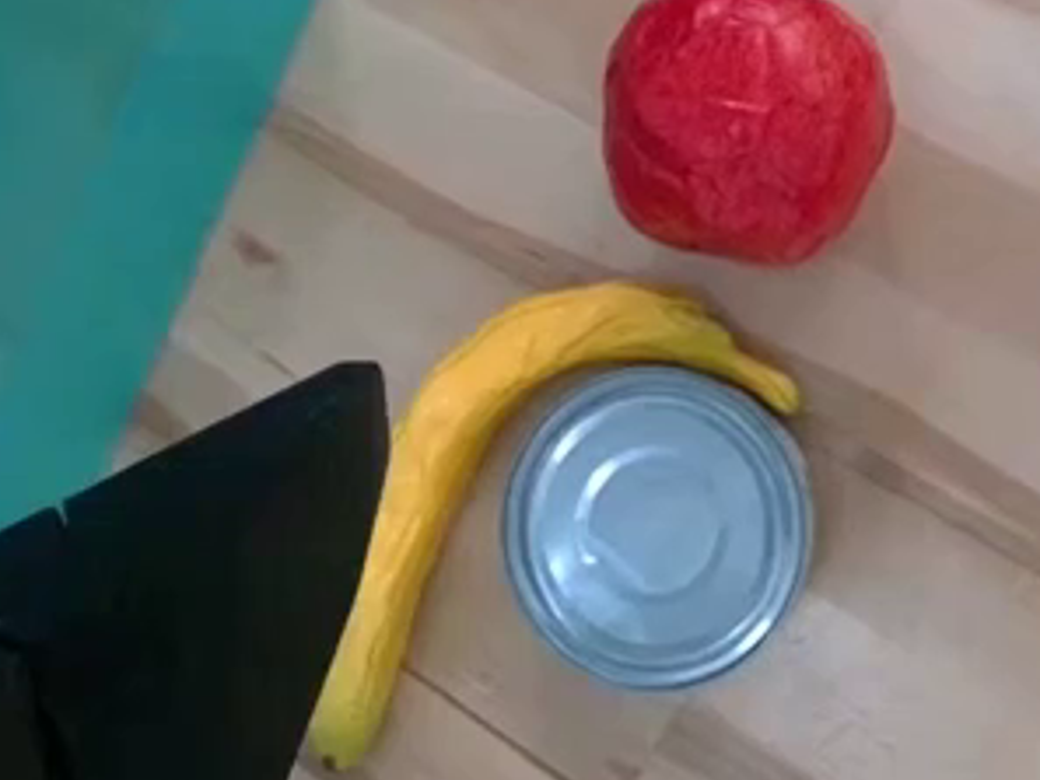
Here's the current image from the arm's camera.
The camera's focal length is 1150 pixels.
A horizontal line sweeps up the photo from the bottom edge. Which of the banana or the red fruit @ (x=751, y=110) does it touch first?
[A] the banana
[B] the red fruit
A
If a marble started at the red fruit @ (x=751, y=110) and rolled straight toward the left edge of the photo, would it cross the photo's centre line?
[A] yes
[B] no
A
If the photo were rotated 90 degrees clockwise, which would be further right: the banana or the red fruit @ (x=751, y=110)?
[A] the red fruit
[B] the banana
A
